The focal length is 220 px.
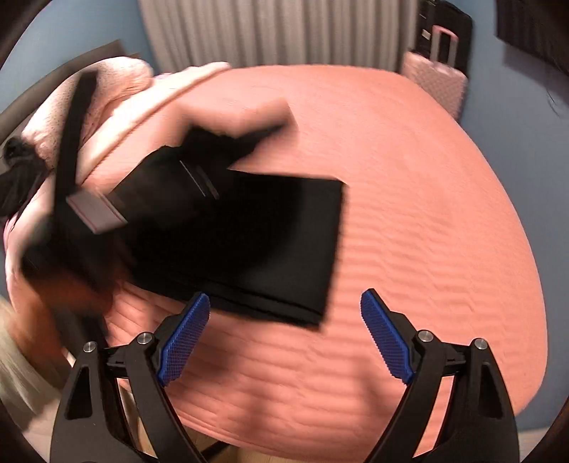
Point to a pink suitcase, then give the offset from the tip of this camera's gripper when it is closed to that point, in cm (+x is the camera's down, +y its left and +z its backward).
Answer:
(437, 78), offset (-101.3, -97.2, -72.5)

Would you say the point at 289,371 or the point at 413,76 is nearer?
the point at 289,371

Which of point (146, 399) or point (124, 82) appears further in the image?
point (124, 82)

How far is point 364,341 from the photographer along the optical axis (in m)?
0.194

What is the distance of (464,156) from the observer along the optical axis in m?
0.375

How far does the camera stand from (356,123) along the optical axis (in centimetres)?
45.3

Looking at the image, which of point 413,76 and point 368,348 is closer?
point 368,348

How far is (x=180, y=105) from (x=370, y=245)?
2.740 ft

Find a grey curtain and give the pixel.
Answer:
(277, 32)

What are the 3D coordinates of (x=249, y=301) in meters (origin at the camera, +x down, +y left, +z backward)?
(0.072, 0.036, -0.224)

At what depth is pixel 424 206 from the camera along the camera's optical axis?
291 millimetres

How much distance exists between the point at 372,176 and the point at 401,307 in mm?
220

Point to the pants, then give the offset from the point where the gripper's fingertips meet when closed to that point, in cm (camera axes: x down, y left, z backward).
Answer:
(256, 245), offset (-2.3, 3.2, -12.8)

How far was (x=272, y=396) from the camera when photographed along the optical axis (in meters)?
0.167

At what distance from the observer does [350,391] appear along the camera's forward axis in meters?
0.164

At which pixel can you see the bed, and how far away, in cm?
[408,213], 28.5 cm

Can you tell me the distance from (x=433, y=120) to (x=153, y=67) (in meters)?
2.432

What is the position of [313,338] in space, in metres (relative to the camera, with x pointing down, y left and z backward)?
(0.105, -0.030, -0.202)

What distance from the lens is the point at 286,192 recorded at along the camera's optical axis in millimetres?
302

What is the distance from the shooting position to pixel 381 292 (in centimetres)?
22.3

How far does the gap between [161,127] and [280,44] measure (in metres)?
1.281
